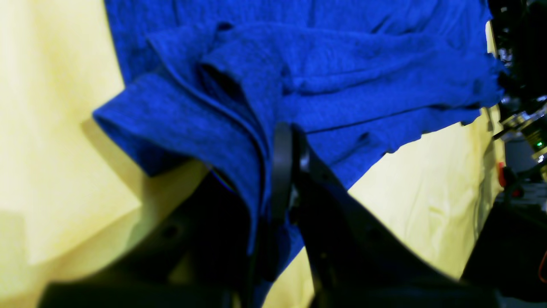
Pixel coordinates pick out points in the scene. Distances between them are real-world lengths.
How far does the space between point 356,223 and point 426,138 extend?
0.217 m

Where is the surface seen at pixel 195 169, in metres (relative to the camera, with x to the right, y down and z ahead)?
(-0.032, 0.005, 0.091)

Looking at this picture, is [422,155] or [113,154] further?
[422,155]

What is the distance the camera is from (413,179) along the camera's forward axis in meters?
0.223

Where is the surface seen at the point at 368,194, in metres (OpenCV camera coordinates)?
(0.068, 0.029, 0.175)

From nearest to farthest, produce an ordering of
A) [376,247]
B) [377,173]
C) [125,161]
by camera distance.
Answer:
[376,247]
[125,161]
[377,173]

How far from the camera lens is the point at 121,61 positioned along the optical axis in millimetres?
80

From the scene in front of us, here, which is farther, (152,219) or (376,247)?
(152,219)

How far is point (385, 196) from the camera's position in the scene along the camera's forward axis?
7.49 inches

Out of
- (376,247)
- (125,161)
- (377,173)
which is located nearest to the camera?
(376,247)

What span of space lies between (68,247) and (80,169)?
0.025m

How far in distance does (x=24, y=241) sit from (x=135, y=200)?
3.0 centimetres

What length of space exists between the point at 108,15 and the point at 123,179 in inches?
2.31

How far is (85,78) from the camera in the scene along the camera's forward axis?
0.076 m

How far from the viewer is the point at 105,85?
7.9 cm

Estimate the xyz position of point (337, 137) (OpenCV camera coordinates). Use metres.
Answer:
(0.037, -0.011, 0.143)

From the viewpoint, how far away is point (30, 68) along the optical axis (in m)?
0.066

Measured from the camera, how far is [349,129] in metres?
0.150

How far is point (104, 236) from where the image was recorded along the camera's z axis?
3.13 inches

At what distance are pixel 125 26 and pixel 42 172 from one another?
0.056 meters

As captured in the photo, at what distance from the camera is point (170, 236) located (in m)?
0.062
